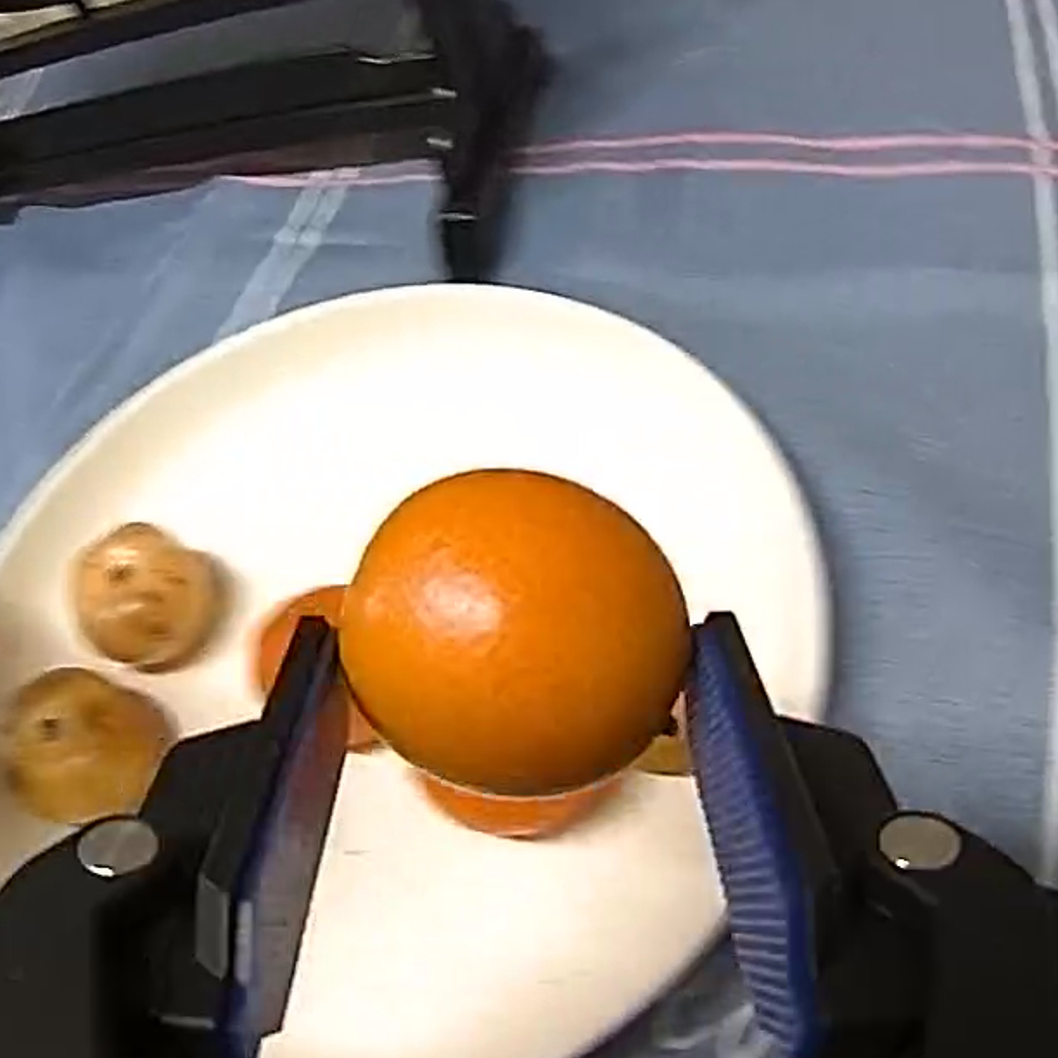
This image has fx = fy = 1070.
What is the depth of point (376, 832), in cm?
25.3
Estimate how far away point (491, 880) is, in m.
0.24
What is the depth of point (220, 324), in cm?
42.2
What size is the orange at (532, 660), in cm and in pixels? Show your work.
Actual size ≈ 3.8 cm
Opposite edges: (379, 528), (647, 760)
Size in the image = √((647 − 379)² + (760 − 528)²) = 354 px
